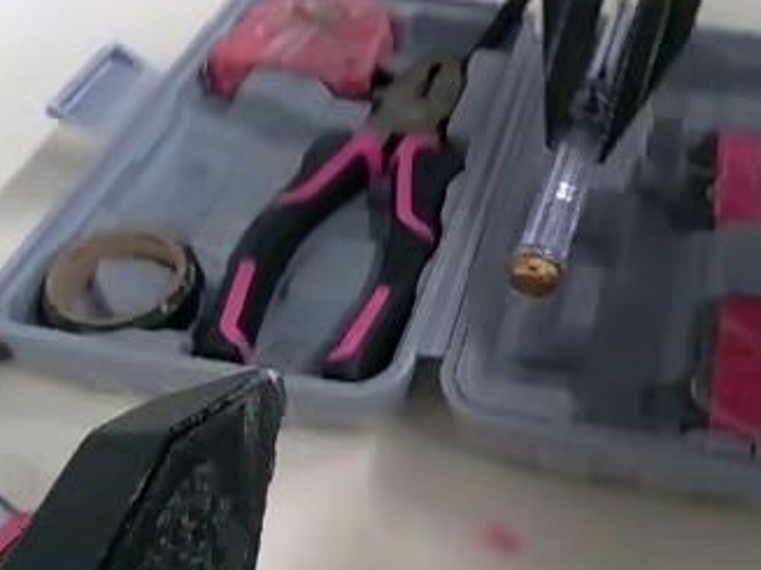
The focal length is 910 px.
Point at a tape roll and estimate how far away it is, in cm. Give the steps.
Location: (68, 287)
Endpoints: (45, 281), (203, 281)
Size in the image = 203 - 45 = 158 px
Real size: about 4.5 cm
Distance = focal length * real size / size in the image = 910 * 4.5 / 158 = 25.9 cm
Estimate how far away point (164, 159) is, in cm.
30.1
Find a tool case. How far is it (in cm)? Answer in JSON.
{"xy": [575, 385], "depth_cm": 23.3}
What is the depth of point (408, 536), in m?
0.216
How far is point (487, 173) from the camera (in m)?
0.276
